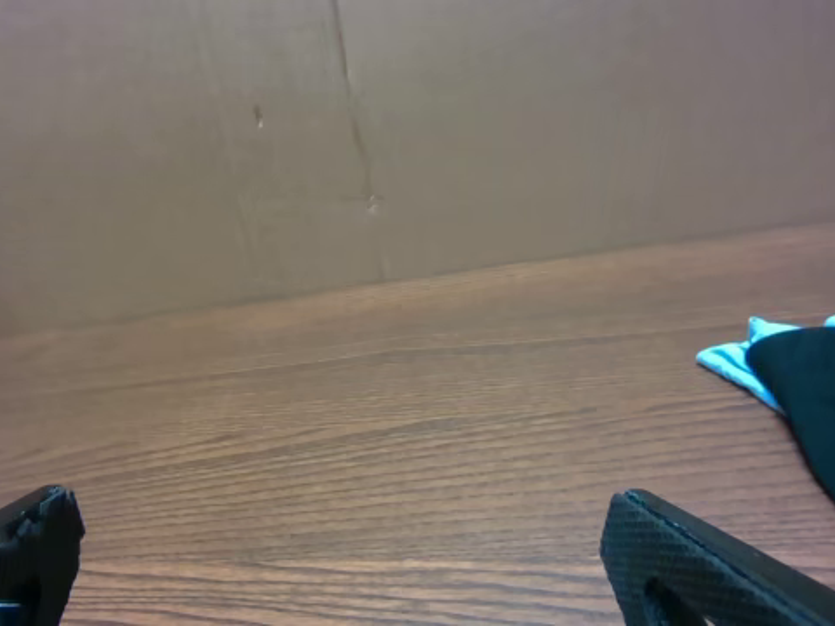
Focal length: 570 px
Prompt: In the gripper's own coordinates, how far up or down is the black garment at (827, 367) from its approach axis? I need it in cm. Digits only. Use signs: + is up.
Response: -9.4

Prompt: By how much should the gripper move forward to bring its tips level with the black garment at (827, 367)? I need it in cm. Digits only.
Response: 21.3

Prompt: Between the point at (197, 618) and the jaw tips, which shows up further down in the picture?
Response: the point at (197, 618)

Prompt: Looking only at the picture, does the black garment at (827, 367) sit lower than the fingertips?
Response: no

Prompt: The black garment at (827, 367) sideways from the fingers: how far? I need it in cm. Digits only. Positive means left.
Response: -28.2

